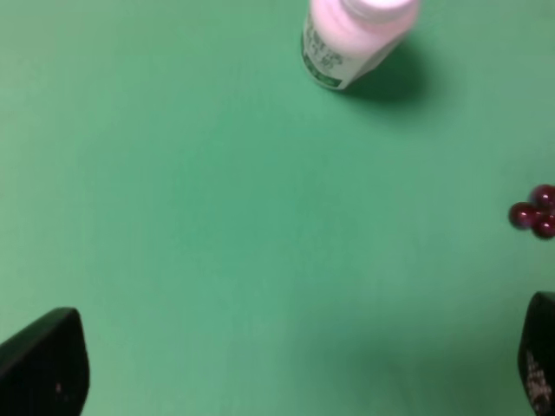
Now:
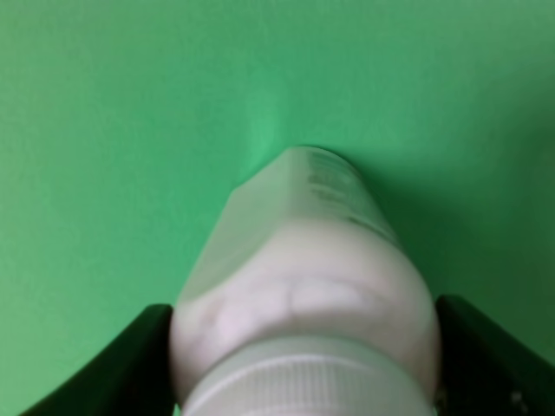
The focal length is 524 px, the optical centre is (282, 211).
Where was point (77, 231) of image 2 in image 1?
[206, 55]
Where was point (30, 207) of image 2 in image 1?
[182, 39]
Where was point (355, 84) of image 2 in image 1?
out of view
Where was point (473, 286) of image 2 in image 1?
[431, 101]
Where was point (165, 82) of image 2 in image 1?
out of view
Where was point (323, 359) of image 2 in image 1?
out of view
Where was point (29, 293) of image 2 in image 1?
[173, 92]
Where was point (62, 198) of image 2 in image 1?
[200, 35]
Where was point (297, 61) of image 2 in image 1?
out of view
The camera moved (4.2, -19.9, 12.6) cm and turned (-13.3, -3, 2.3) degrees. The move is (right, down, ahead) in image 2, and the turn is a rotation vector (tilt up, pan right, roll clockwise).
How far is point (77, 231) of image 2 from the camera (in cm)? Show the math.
Match in image 1: (206, 55)
Lens distortion: small
With the camera's turn undone = (206, 55) rotated by (13.3, 3, -2.3) degrees = (218, -85)
Disparity in y = -85 - 231 = -316 px
Pixels from centre = -85 - 211 = -296 px
Depth = (focal length × move down - pixels from centre × move ahead) / disparity = (524 × (-19.9) - (-296) × 12.6) / (-316) = (-10427.6 - (-3729.6)) / (-316) = -6698 / (-316) = 21.2 cm
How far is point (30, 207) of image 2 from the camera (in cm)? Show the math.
Match in image 1: (182, 39)
Lens distortion: small
With the camera's turn undone = (182, 39) rotated by (13.3, 3, -2.3) degrees = (191, -103)
Disparity in y = -103 - 207 = -310 px
Pixels from centre = -103 - 211 = -314 px
Depth = (focal length × move down - pixels from centre × move ahead) / disparity = (524 × (-19.9) - (-314) × 12.6) / (-310) = (-10427.6 - (-3956.4)) / (-310) = -6471.2 / (-310) = 20.9 cm
